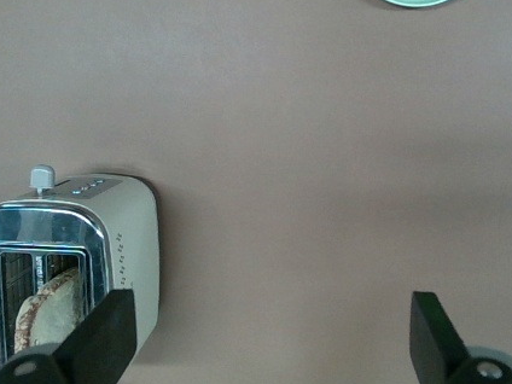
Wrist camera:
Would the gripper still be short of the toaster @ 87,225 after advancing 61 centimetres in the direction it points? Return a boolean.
False

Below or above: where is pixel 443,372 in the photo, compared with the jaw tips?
Below

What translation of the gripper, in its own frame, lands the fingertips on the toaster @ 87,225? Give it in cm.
left: 22.5, then down: 5.8, then forward: 34.2

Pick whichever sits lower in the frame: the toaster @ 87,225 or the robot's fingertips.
The robot's fingertips

